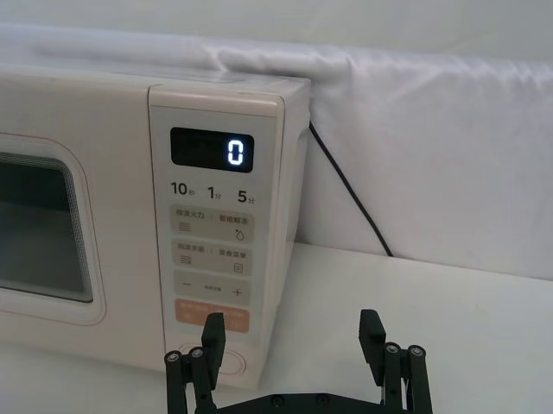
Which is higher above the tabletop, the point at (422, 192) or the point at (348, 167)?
The point at (348, 167) is higher.

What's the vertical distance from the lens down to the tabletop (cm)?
It's 27.8 cm up.

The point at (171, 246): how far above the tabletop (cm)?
It's 14.8 cm up.

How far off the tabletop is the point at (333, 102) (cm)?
Its height is 22.9 cm.

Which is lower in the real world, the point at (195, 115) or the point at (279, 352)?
The point at (279, 352) is lower.

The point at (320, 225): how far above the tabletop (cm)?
It's 3.6 cm up.

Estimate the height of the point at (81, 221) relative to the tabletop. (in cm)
It's 15.6 cm up.

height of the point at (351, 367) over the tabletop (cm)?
Its height is 0.0 cm.

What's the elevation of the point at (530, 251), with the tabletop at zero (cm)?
Its height is 5.0 cm.

